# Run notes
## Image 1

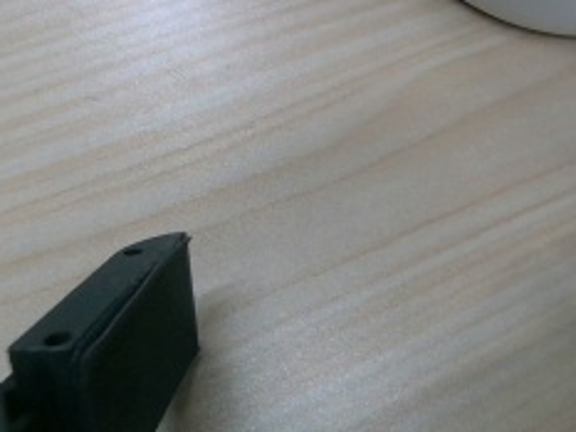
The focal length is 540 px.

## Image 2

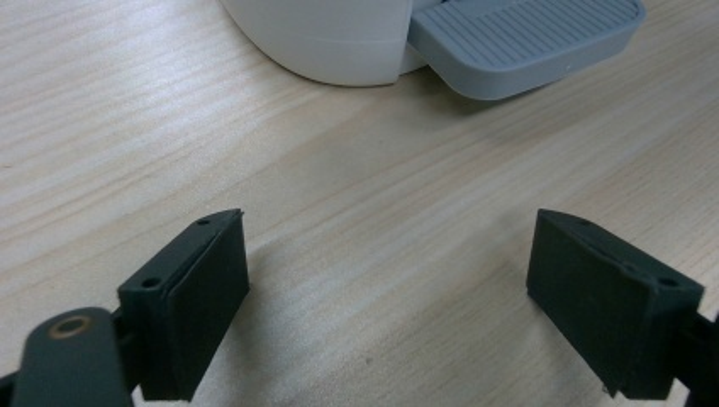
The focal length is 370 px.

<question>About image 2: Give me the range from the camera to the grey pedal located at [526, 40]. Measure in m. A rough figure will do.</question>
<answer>Depth: 0.11 meters.</answer>
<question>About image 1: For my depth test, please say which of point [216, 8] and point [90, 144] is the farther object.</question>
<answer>Farther: point [216, 8]</answer>
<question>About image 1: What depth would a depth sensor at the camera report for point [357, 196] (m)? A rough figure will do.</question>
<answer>Estimated at 0.13 meters.</answer>
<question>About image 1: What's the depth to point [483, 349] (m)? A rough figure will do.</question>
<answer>I'd estimate 0.11 meters.</answer>
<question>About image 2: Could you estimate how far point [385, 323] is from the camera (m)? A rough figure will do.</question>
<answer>Around 0.11 meters.</answer>
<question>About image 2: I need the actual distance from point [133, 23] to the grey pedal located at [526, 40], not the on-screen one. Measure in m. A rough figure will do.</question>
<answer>About 0.16 meters.</answer>
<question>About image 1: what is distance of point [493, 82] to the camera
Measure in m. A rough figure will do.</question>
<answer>Roughly 0.14 meters from the viewpoint.</answer>
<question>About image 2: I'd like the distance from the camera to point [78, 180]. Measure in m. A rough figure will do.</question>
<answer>The camera is 0.13 meters from point [78, 180].</answer>
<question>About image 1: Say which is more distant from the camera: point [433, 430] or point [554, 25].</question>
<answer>Point [554, 25], I'd say.</answer>
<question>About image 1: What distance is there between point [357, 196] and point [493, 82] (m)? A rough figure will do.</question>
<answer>About 0.05 meters, straight-line.</answer>
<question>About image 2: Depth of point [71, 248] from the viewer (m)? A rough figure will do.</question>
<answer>About 0.11 meters from the camera.</answer>
